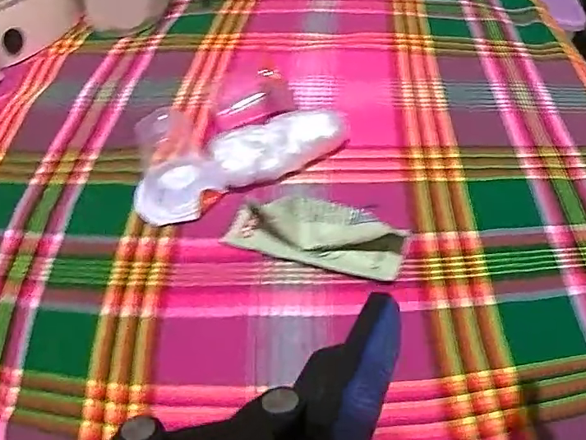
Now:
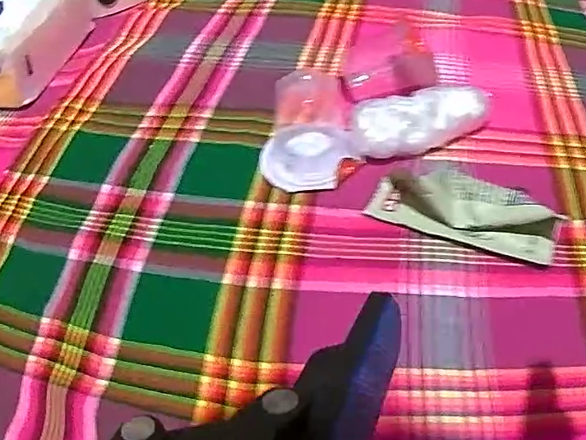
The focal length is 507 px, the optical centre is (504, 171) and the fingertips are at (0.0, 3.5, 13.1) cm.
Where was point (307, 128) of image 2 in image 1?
[175, 163]
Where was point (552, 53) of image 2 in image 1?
[425, 64]
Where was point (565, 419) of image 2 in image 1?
[403, 432]
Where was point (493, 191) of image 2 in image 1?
[337, 211]
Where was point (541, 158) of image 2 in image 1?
[398, 173]
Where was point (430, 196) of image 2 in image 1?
[276, 221]
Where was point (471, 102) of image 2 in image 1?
[323, 124]
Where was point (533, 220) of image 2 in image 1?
[373, 238]
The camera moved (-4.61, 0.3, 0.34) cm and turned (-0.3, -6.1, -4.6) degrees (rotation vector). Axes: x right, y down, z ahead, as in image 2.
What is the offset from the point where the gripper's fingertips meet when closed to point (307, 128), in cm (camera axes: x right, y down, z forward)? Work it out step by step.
Same point in image 1: (175, 163)
Lens distortion: too large to triangulate
Depth ≈ 20.9 cm
Right of the camera ≈ -8.6 cm
Down from the camera ≈ -1.9 cm
Offset = (right, down, depth) - fingertips = (-8.6, -1.9, 20.9) - (0.0, 3.5, 13.1) = (-8.6, -5.4, 7.8) cm
Would the fingertips close on that exact spot? no
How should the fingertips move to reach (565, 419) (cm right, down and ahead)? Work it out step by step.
Same point in image 1: (403, 432)
Lens distortion: too large to triangulate
Depth ≈ 16.0 cm
Right of the camera ≈ 2.1 cm
Down from the camera ≈ 8.6 cm
Offset = (right, down, depth) - fingertips = (2.1, 8.6, 16.0) - (0.0, 3.5, 13.1) = (2.1, 5.1, 2.9) cm
Would the fingertips close on that exact spot? no
